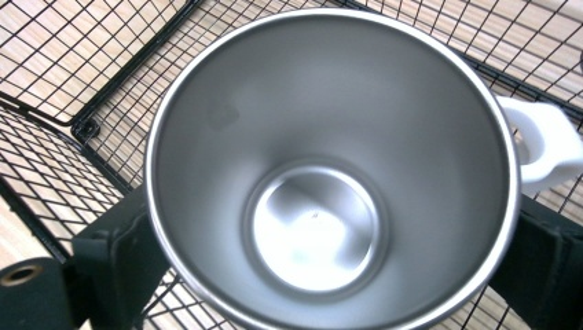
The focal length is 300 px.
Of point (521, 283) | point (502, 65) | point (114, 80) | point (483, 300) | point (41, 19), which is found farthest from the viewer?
point (41, 19)

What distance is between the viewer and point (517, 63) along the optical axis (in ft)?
0.621

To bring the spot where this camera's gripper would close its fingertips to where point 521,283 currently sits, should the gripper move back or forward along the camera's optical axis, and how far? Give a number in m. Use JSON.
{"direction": "back", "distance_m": 0.046}

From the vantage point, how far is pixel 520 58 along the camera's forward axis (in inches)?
7.48

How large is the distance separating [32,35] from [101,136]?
5.30 inches

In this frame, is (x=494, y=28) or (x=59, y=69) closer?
(x=494, y=28)

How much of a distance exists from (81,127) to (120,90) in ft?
0.127

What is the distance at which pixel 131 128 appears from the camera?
216 mm

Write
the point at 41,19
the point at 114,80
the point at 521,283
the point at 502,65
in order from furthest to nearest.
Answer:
the point at 41,19 > the point at 114,80 > the point at 502,65 > the point at 521,283

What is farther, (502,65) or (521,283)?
(502,65)

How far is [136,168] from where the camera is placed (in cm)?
20.6

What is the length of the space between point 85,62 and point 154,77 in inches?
1.93

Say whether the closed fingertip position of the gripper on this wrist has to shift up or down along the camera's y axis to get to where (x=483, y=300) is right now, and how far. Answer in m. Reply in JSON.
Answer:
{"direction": "down", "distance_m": 0.065}

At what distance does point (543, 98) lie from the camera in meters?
0.179

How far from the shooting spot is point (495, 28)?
19.9 cm

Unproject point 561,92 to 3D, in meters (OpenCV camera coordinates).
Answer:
(0.164, -0.043, 0.180)

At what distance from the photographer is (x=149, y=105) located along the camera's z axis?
8.69 inches

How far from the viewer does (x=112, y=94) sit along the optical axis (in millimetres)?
229

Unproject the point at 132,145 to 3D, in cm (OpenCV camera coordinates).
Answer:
(-11.3, -1.4, 21.2)

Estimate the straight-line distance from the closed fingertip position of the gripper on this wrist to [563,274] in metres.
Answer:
0.072

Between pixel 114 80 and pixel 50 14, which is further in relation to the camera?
pixel 50 14

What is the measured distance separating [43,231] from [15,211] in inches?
0.76

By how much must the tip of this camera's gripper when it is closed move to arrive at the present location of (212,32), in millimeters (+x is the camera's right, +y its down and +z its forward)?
(-70, -110, 121)

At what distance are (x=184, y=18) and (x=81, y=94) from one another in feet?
0.329

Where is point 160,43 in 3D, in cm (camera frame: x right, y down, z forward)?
(-10.3, -9.6, 23.5)

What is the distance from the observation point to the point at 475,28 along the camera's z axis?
0.655ft
